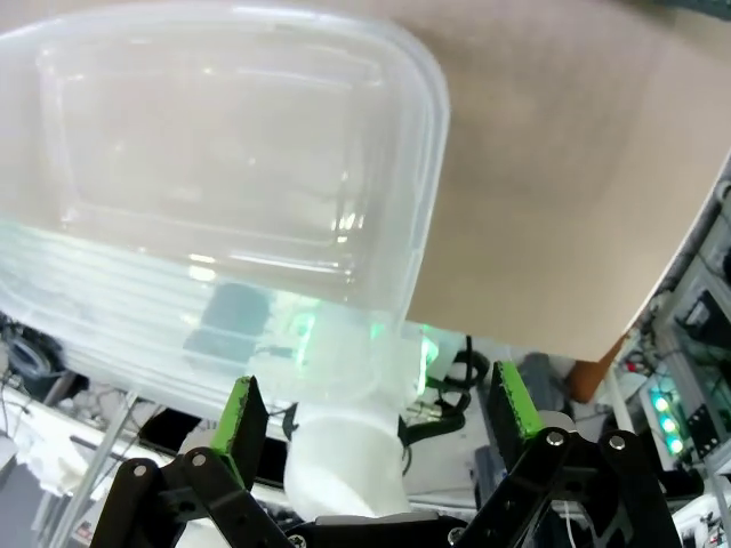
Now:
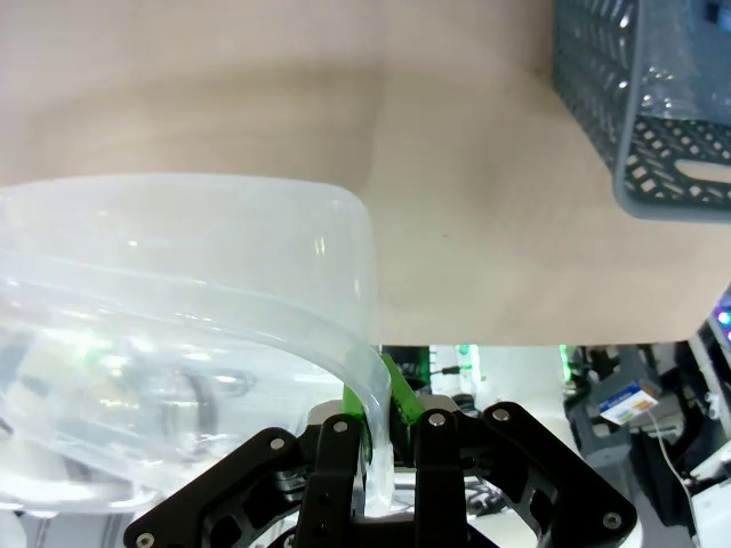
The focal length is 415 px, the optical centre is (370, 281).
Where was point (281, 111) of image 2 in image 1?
out of view
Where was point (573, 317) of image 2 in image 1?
[407, 269]
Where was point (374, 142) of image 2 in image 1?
out of view
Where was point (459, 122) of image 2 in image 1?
out of view
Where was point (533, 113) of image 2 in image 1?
out of view
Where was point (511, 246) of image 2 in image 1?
[301, 116]
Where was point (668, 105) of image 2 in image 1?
out of view
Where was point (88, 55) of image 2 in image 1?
out of view
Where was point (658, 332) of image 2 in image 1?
[548, 335]
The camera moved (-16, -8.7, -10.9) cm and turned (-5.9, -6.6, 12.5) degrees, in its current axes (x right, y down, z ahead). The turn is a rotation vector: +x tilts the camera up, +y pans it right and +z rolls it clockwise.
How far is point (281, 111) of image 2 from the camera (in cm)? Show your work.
In image 1: out of view, so can't triangulate
Depth ~ 27.3 cm
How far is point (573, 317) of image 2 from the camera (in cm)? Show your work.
In image 1: (407, 269)
Lens distortion: too large to triangulate
Depth ~ 40.0 cm
